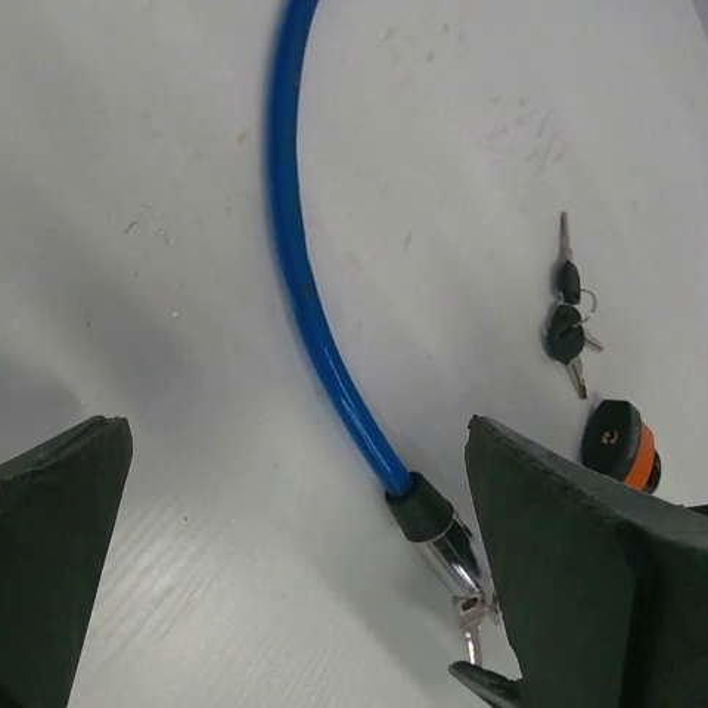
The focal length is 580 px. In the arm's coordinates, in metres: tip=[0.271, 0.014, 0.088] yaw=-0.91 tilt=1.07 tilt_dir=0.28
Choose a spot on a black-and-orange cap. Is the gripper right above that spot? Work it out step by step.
Black-and-orange cap: at (620, 444)
Spot straight below the gripper: (186, 421)
Error right in the image ≈ 0.245 m
Error up in the image ≈ -0.016 m
Image right, in the arm's axes = (cos(yaw), sin(yaw)) = (cos(-0.91), sin(-0.91)) = (0.614, -0.790)
Image up, in the arm's axes = (-sin(yaw), cos(yaw)) = (0.790, 0.614)
Move = error right × image right + error up × image up = 0.245 × (0.614, -0.790) + (-0.016) × (0.790, 0.614) = (0.138, -0.203) m
Target = tip + move = (0.271, 0.014) + (0.138, -0.203) = (0.409, -0.189) m
Length of the move = √(0.138² + (-0.203)²) = 0.245 m
Lined up (within 0.02 m)? 0.245 ≥ 0.02, so no
